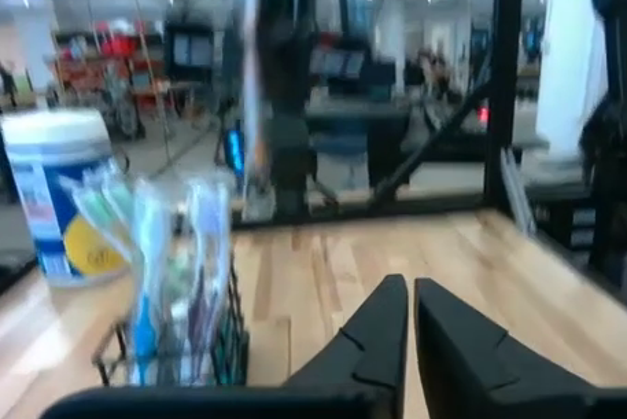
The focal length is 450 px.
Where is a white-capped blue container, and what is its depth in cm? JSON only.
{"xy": [58, 144], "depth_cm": 55.5}
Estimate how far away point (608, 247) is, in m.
0.997
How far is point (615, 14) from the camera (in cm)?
84.2
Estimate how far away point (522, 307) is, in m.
0.552
